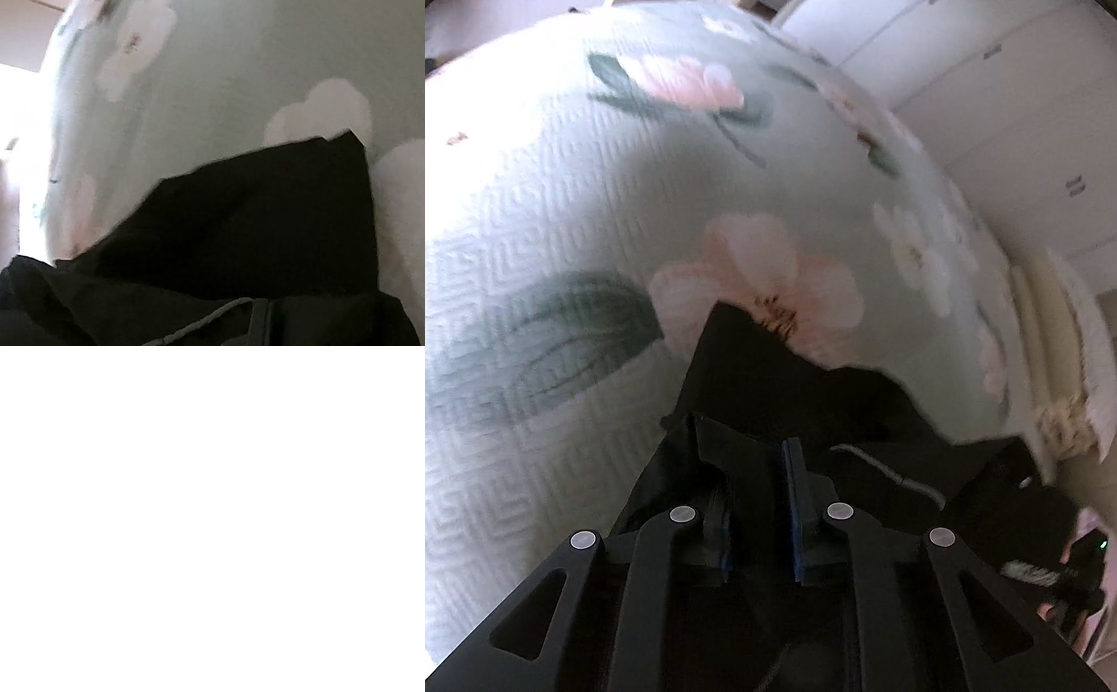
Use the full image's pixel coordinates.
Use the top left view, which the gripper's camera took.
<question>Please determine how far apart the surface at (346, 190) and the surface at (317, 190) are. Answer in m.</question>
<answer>0.017 m</answer>
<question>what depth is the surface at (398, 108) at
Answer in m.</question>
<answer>0.185 m</answer>
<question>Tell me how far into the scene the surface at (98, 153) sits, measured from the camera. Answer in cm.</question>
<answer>47.7 cm</answer>
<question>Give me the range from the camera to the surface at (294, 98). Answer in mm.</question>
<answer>245 mm</answer>
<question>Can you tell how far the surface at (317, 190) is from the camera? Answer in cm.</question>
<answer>18.5 cm</answer>
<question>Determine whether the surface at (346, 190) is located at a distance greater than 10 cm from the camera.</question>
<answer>yep</answer>
